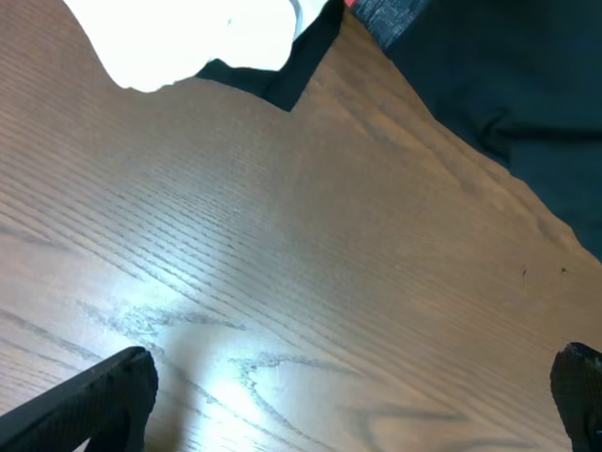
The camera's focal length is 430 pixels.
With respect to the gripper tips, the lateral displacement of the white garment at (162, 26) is 11.5 centimeters to the left.
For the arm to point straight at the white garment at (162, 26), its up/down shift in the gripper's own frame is 6.4 centimeters up.
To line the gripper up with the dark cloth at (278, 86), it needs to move 5.4 centimeters to the left.
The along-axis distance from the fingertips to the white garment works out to 20.2 centimeters.
